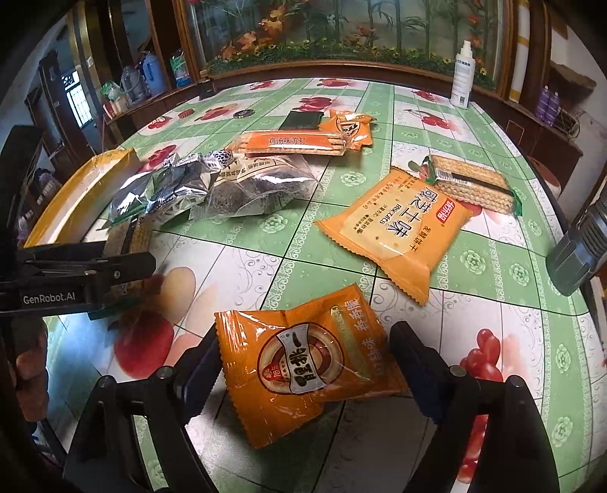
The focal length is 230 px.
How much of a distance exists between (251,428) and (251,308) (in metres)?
0.071

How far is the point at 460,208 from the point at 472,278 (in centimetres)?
5.3

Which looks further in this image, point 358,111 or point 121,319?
point 358,111

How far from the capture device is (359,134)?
0.231 metres

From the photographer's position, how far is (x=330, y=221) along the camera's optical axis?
0.148m

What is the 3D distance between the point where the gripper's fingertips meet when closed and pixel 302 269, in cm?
3.6

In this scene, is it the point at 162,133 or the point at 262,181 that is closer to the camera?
the point at 262,181

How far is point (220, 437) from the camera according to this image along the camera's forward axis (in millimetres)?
90

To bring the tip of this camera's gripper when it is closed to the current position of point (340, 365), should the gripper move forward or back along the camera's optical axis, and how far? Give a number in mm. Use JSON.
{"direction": "back", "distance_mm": 34}

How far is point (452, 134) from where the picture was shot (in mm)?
261

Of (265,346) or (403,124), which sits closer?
(265,346)

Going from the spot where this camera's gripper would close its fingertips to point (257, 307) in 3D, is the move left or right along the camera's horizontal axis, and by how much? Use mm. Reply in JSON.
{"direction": "left", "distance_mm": 32}

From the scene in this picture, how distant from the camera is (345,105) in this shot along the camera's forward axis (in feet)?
1.066

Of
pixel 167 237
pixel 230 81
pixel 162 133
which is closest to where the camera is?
pixel 167 237

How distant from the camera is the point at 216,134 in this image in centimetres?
29.6

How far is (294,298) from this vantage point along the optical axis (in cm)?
13.6

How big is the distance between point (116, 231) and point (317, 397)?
0.218m

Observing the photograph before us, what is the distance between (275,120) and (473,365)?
1.197 feet

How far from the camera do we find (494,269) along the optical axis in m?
0.133

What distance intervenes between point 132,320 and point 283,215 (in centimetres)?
14.2

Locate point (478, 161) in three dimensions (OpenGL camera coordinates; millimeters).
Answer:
(212, 125, -217)

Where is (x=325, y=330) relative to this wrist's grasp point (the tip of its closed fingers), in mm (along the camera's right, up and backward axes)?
(6, 5, 26)

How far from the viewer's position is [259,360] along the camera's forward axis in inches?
3.68

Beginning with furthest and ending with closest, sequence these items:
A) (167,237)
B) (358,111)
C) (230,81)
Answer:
(230,81), (358,111), (167,237)

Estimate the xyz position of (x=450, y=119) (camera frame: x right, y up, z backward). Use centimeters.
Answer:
(24.7, 24.9, -29.9)

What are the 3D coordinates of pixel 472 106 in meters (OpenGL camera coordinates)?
(0.376, 0.358, -0.351)

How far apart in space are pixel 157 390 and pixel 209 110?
534 millimetres
